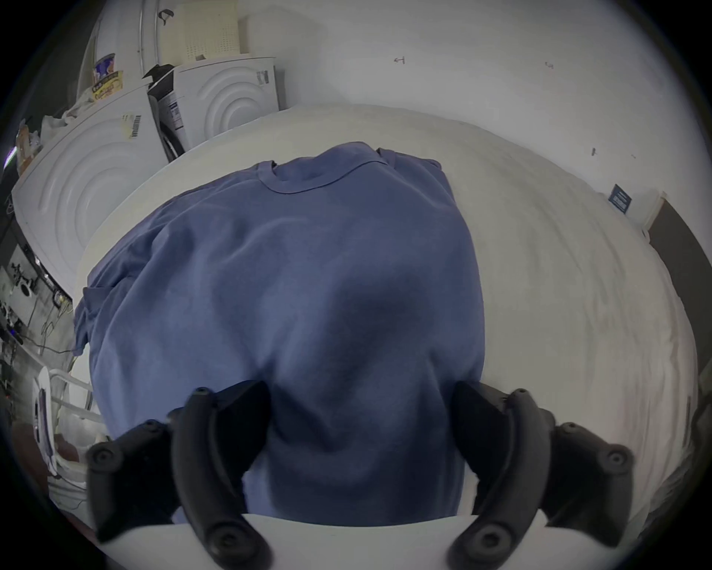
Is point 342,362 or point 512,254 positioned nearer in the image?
point 342,362

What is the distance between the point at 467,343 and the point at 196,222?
0.793 feet

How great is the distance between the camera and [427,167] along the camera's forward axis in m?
0.234

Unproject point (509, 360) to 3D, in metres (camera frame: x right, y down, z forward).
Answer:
(0.095, 0.046, 0.104)

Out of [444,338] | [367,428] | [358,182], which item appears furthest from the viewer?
[358,182]

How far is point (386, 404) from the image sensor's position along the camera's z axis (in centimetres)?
11.1

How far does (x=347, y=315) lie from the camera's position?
13.2 centimetres

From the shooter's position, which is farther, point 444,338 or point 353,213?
point 353,213

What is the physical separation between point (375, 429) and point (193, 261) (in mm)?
172

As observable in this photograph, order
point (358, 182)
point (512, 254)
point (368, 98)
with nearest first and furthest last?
point (512, 254), point (358, 182), point (368, 98)

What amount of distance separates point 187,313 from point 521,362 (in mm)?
218

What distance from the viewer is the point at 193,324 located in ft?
0.348

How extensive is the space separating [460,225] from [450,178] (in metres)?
0.096

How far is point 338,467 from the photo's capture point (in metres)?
0.092

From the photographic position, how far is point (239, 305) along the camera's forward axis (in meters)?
0.145

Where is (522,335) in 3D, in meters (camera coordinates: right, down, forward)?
(0.112, 0.034, 0.112)

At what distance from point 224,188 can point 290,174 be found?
84 millimetres

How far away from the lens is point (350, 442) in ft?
0.331

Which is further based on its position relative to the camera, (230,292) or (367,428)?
(230,292)

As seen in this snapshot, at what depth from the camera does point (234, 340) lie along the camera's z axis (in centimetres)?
12.4

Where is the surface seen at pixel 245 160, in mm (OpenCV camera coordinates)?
(-181, -204, 275)

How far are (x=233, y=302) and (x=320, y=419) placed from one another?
10.5cm

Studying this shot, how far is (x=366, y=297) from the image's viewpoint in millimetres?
137
